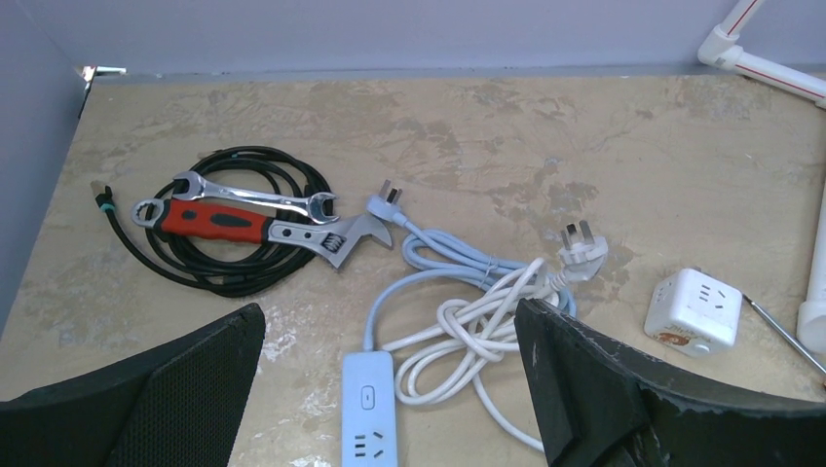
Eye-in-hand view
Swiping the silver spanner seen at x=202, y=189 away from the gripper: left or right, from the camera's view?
Left.
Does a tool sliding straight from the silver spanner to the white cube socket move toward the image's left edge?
No.
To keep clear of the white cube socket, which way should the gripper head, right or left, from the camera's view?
Left.
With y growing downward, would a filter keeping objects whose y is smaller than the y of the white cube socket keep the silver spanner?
Yes.
